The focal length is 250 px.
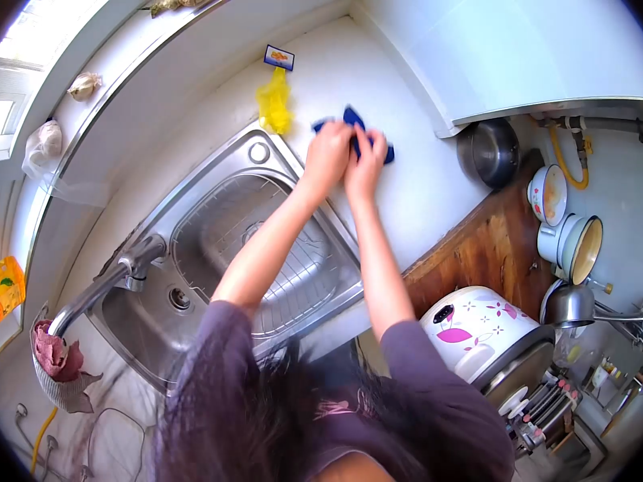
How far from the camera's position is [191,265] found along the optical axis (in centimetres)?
48.6

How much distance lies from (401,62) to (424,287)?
44.1 cm

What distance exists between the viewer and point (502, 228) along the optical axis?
1.434 feet

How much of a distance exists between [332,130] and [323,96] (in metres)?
0.092

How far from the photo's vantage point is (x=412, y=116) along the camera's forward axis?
0.399 metres

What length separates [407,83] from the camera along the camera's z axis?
0.379 meters

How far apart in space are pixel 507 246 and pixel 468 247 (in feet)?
0.453

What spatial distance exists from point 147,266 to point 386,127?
0.520m

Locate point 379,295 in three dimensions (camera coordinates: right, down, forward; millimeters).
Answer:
(83, 80, 346)

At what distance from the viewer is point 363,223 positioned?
0.377 meters

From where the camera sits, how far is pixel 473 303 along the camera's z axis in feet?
1.206

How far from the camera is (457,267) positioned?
0.443 metres

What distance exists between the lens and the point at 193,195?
41.2cm

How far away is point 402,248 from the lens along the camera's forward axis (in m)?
0.478

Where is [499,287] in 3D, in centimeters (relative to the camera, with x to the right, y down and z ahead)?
(43.3, 11.6, 47.9)

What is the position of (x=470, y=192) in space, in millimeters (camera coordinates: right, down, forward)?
(324, -105, 461)

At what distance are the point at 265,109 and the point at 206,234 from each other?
33.3 cm
